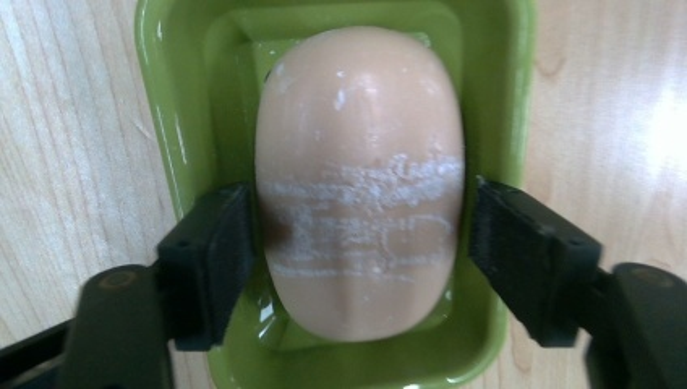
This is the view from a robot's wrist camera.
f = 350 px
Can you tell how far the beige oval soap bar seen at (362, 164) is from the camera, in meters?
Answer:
0.074 m.
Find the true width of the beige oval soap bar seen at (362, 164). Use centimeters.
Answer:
4.7 cm.
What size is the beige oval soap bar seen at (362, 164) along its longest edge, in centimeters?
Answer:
7.4 cm.
